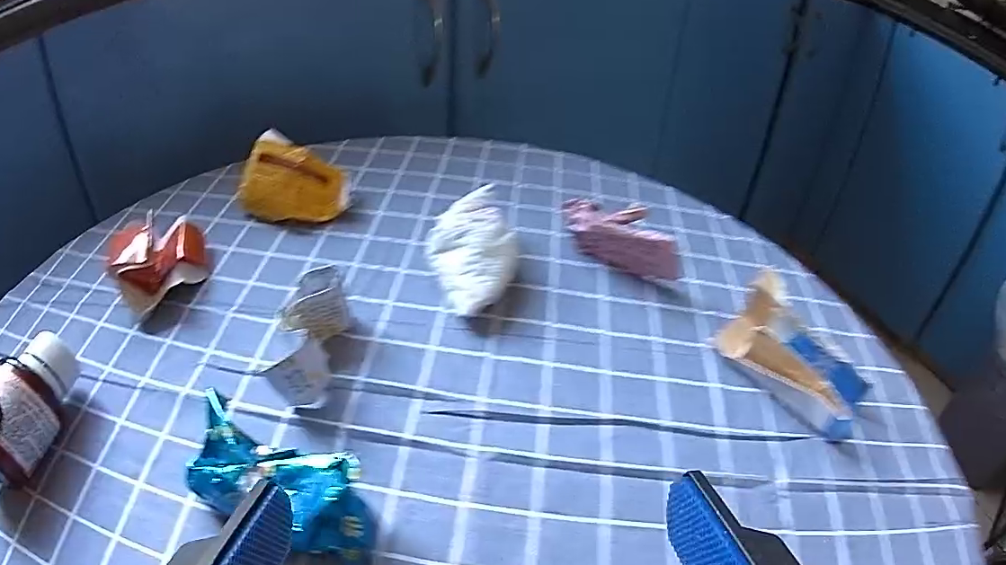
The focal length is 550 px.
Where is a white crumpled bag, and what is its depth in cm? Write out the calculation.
Position in the image: (476, 251)
Opposite edges: (434, 272), (516, 235)
Apparent size = √((516 − 434)² + (272 − 235)²) = 90 px
Physical size ≈ 4.6 cm
Distance from the camera = focal length × physical size / apparent size = 550 × 4.6 / 90 = 28.1 cm
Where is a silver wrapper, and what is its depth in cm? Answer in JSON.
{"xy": [307, 342], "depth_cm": 21.7}
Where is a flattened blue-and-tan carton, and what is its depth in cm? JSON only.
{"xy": [794, 359], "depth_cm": 22.8}
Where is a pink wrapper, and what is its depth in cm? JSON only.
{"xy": [624, 244], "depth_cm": 28.8}
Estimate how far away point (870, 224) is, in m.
1.117
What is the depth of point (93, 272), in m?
0.286
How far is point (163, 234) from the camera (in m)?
0.314
